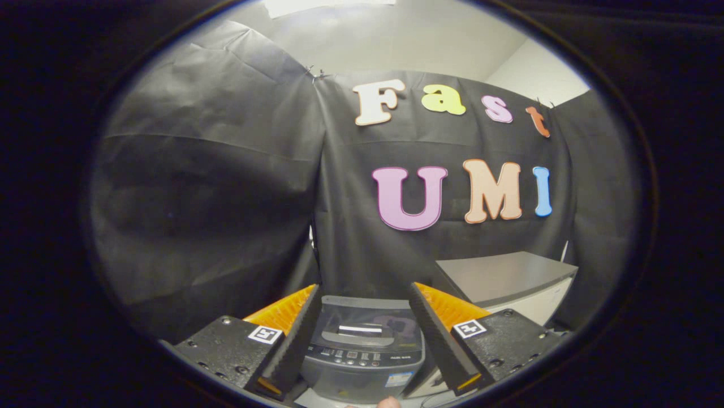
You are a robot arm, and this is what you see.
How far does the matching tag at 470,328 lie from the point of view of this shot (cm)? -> 6.2 cm
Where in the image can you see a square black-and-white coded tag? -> 266,334
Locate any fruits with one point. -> not in the image
